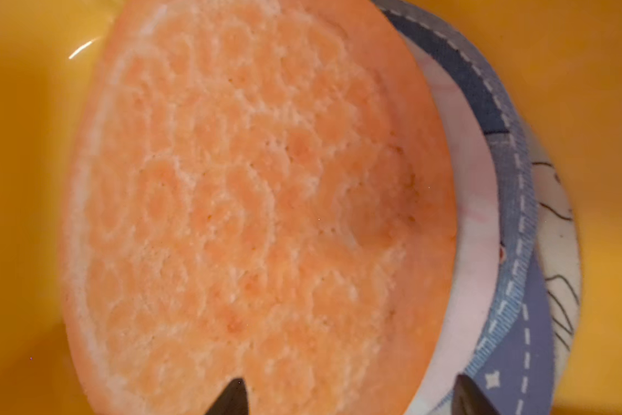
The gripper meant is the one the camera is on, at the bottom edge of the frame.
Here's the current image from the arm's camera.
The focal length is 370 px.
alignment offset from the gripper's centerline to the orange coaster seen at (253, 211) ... 4 cm to the left, 1 cm up.
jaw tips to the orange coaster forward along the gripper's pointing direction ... 6 cm.
